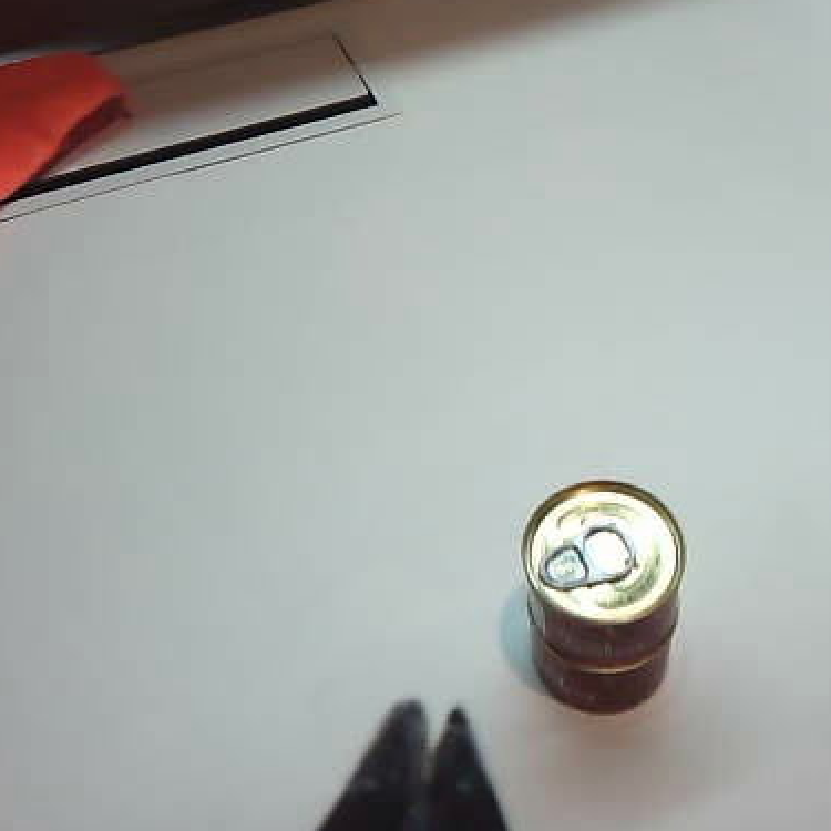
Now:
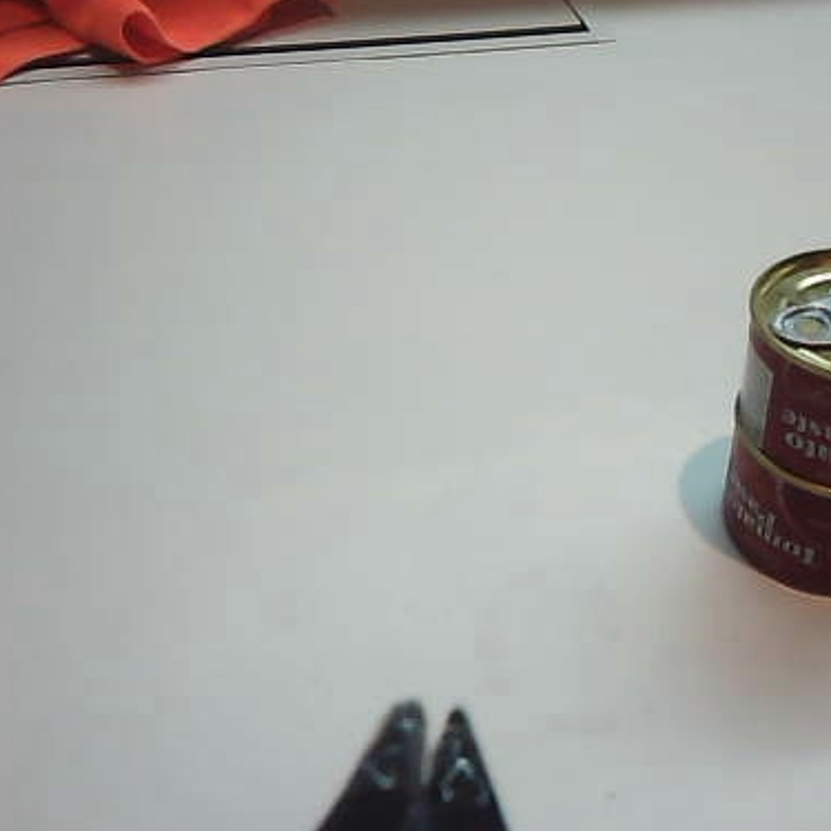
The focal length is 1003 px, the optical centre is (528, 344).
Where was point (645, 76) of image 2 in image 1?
[435, 157]
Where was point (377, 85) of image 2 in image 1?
[191, 210]
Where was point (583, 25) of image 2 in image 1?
[370, 96]
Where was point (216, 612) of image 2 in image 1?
[166, 829]
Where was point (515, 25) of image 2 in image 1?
[308, 103]
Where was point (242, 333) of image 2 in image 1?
[127, 542]
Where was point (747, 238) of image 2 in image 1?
[536, 351]
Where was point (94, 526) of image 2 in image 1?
[52, 769]
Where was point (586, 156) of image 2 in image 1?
[393, 273]
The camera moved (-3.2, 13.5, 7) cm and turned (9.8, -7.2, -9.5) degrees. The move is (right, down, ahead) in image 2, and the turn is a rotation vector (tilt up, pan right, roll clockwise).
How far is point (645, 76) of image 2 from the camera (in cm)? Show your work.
Same point in image 1: (435, 157)
Lens distortion: small
With the camera's turn undone = (435, 157) rotated by (-9.8, 7.2, 9.5) degrees = (579, 328)
Parallax in y = 328 - 76 = 252 px
Pixels from centre = 328 - 344 = -16 px
Depth = (focal length · move down - pixels from centre · move ahead) / parallax = (1003 · 13.5 - (-16) · 7) / 252 = (13540.5 - (-112)) / 252 = 13652.5 / 252 = 54.2 cm
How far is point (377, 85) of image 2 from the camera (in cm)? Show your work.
Same point in image 1: (191, 210)
Lens distortion: small
With the camera's turn undone = (191, 210) rotated by (-9.8, 7.2, 9.5) degrees = (341, 342)
Parallax in y = 342 - 85 = 257 px
Pixels from centre = 342 - 344 = -2 px
Depth = (focal length · move down - pixels from centre · move ahead) / parallax = (1003 · 13.5 - (-2) · 7) / 257 = (13540.5 - (-14)) / 257 = 13554.5 / 257 = 52.7 cm
